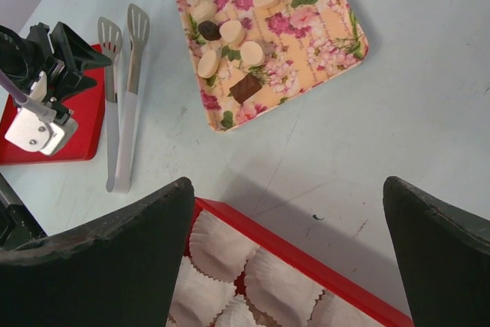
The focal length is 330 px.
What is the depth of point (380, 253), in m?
0.315
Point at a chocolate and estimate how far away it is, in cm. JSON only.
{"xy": [246, 88], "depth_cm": 40.7}
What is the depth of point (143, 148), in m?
0.463
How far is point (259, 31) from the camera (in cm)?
43.7
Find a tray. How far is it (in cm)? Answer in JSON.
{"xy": [321, 44], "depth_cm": 39.9}
